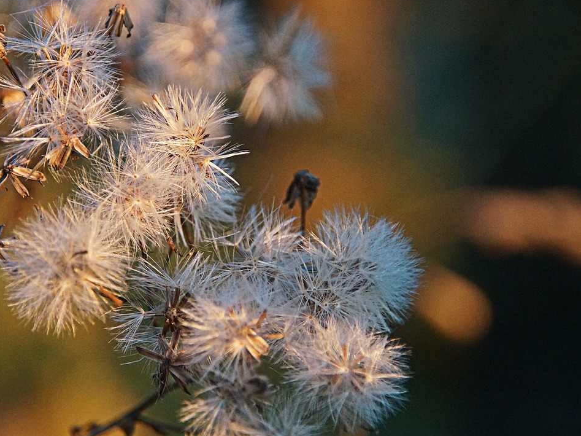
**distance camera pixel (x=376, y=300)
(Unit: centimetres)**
10.4 cm.

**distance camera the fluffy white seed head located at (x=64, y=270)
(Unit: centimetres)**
9.7 cm.

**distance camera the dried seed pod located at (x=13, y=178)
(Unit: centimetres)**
9.8 cm.

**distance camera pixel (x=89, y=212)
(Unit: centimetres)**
10.1 cm.

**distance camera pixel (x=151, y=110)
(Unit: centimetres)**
10.5 cm.

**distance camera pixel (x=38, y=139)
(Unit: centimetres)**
9.9 cm.

